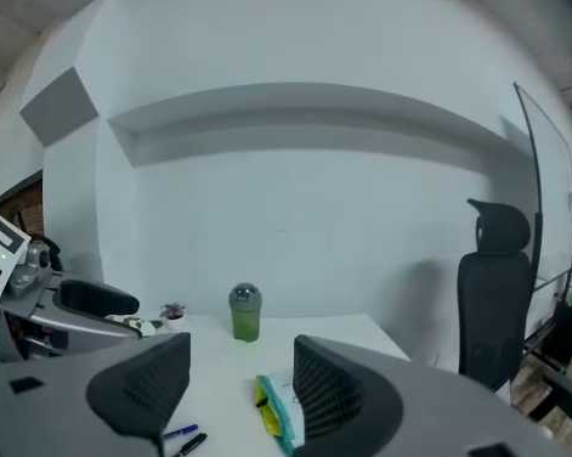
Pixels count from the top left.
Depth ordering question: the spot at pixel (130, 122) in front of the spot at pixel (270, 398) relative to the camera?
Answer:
no
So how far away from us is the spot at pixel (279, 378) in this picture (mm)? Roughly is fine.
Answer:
251 millimetres
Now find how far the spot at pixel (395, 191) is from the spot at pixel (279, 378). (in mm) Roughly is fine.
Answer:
706 millimetres
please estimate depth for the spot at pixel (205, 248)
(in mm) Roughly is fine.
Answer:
610 millimetres
